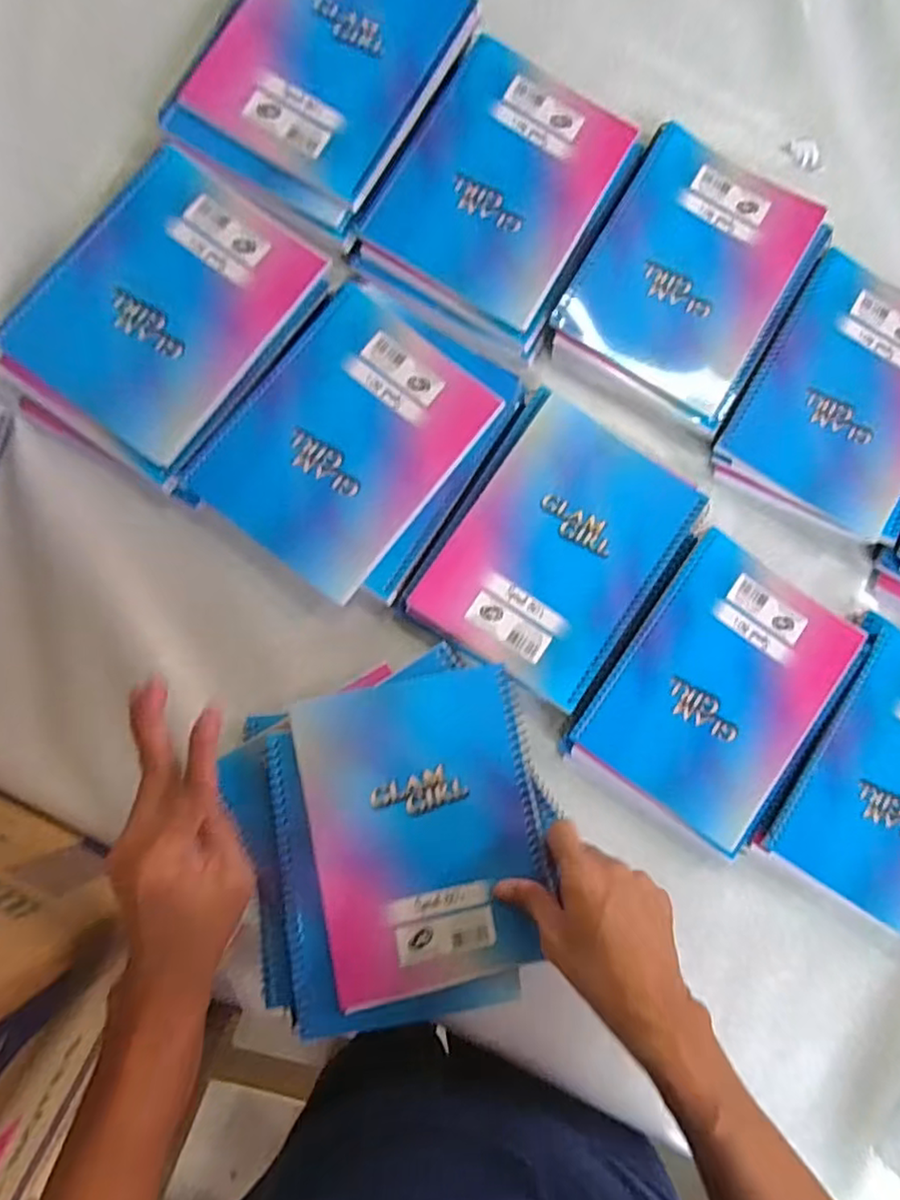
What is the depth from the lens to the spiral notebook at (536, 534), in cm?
47.6
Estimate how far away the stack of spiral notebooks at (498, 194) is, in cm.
50.2
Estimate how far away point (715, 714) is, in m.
0.47
